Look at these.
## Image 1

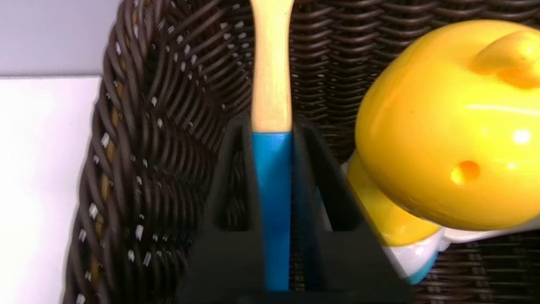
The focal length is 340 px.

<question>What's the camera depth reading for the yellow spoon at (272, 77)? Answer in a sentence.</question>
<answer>That's 11.5 cm.</answer>
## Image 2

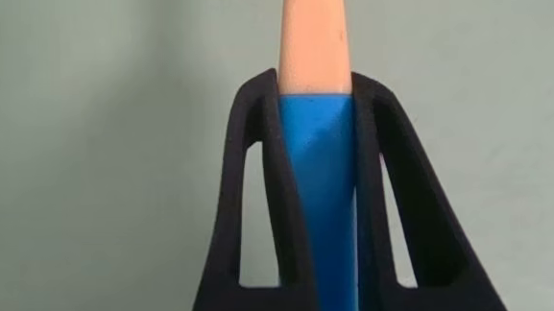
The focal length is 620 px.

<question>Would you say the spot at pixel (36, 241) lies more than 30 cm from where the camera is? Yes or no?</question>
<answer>no</answer>
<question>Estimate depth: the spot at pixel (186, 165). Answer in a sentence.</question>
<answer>That's 19.3 cm.</answer>
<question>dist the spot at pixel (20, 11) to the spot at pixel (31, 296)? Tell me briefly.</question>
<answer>About 8.8 cm apart.</answer>
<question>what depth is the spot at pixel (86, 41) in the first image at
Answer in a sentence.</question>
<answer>It's about 20.4 cm away.</answer>
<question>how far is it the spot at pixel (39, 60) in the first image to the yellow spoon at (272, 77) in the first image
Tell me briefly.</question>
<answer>Around 20.1 cm.</answer>
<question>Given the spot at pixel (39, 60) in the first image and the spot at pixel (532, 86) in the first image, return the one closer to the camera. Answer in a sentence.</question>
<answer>That would be the spot at pixel (532, 86) in the first image.</answer>
